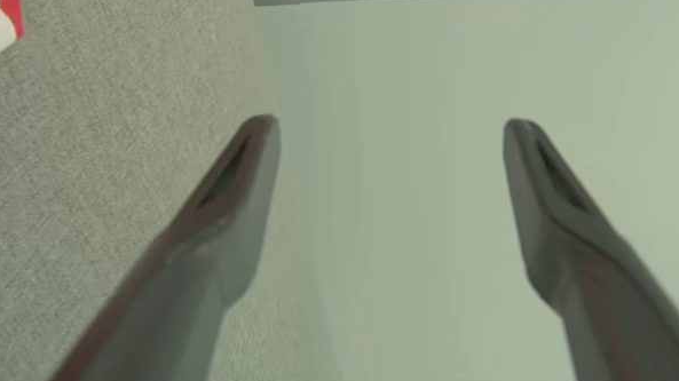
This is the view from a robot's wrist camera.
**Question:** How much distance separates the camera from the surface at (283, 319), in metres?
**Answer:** The depth is 0.443 m.

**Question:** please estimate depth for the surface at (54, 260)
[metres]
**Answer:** Maybe 0.206 m.

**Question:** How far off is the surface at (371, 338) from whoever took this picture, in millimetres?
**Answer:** Roughly 1190 mm from the viewpoint.

